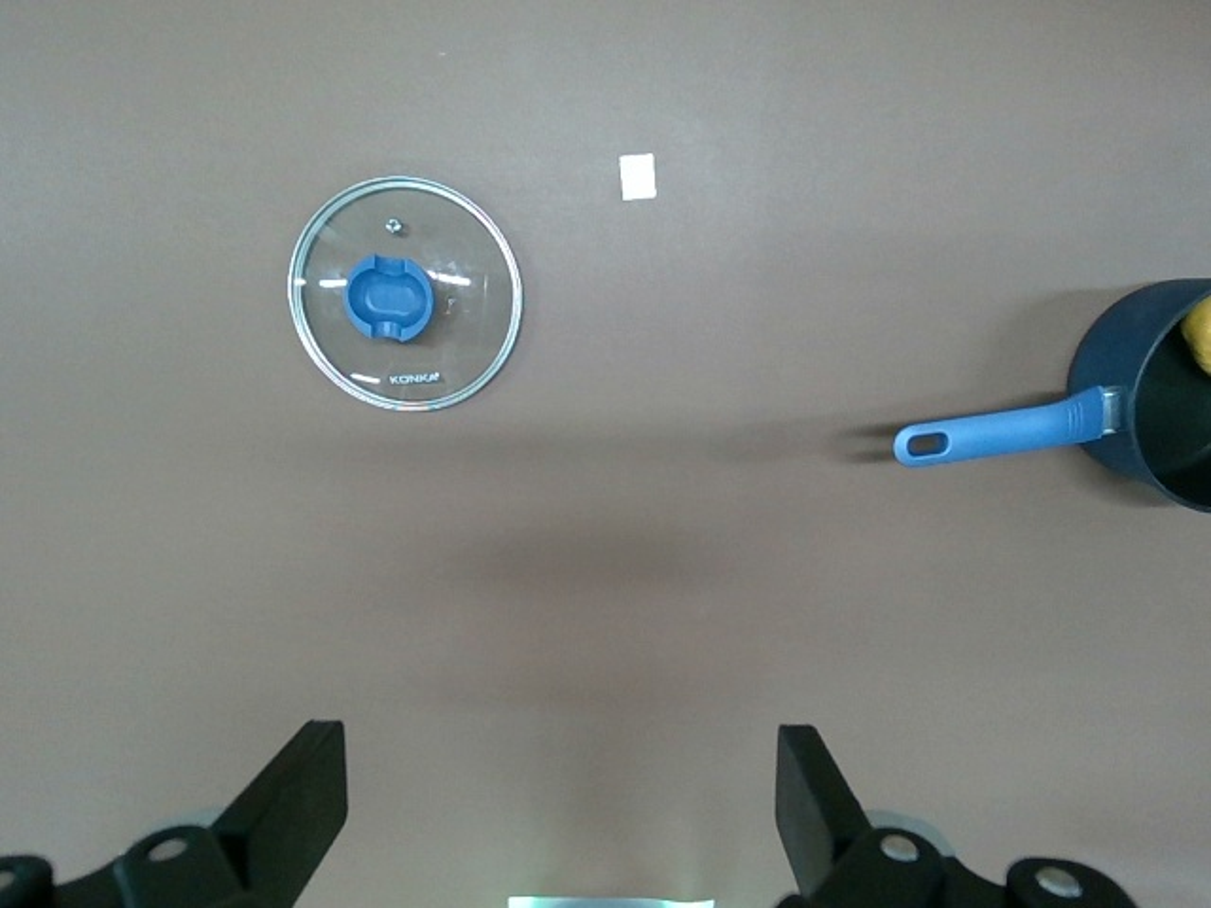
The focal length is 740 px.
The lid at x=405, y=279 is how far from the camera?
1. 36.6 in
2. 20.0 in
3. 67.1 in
2.
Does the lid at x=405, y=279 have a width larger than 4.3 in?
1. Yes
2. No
1.
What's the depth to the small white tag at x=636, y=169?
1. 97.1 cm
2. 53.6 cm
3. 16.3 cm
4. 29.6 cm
2.
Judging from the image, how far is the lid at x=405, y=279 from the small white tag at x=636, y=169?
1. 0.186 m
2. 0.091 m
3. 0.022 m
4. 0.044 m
1.
